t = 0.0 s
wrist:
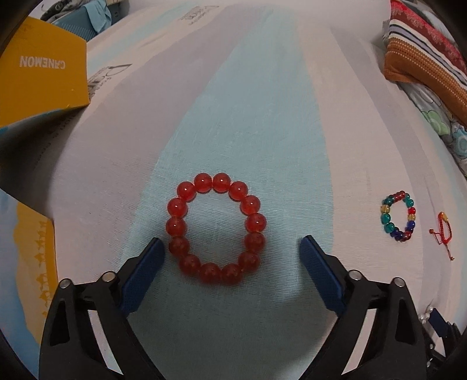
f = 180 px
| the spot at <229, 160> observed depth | 142 millimeters. |
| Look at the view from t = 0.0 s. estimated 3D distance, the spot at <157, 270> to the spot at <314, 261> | 94 millimeters. |
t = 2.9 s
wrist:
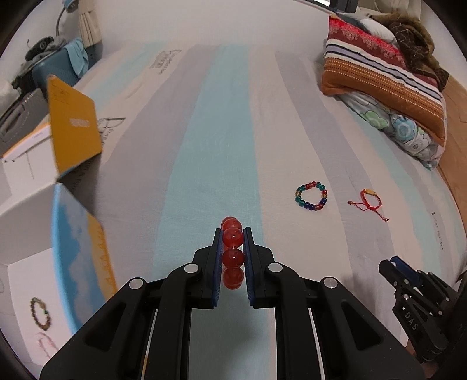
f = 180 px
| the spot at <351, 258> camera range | 233 millimeters. |
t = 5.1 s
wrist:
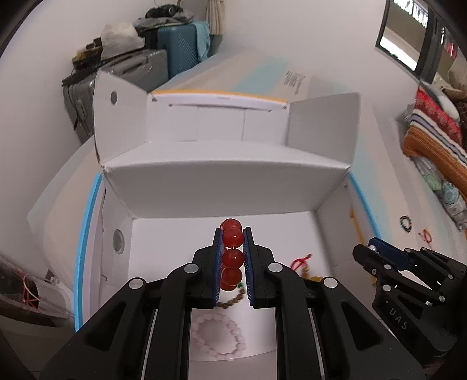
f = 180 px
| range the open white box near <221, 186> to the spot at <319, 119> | 235 millimeters. |
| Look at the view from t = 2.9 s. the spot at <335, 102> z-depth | 591 millimeters. |
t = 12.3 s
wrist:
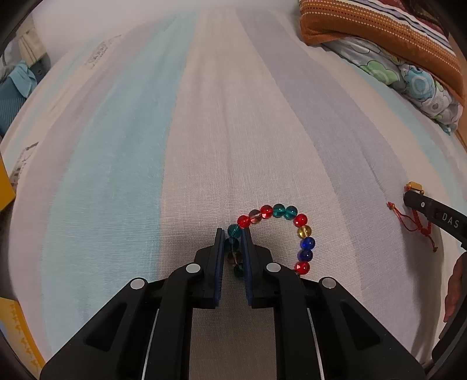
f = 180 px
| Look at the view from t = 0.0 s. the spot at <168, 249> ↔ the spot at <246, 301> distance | 61 millimeters. |
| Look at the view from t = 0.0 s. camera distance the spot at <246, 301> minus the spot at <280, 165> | -46 millimeters. |
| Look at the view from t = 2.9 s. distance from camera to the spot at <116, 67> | 559 millimeters. |
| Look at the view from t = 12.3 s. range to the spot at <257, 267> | 76 millimeters. |
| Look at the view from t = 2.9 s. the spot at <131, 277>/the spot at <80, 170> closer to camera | The spot at <131, 277>. |
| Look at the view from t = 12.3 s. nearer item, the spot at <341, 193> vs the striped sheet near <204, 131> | The spot at <341, 193>. |
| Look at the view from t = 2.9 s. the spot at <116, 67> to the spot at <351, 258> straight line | 1070 millimeters. |
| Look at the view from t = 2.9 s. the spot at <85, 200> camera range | 235 millimeters. |
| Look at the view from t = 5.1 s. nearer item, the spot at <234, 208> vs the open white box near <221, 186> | The open white box near <221, 186>. |
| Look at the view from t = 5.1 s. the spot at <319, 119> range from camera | 293 millimeters. |
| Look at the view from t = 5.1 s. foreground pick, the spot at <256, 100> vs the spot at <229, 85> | The spot at <256, 100>. |
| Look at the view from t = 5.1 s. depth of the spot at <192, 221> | 273 millimeters. |
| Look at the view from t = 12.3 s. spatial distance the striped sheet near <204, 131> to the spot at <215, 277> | 140 millimeters. |
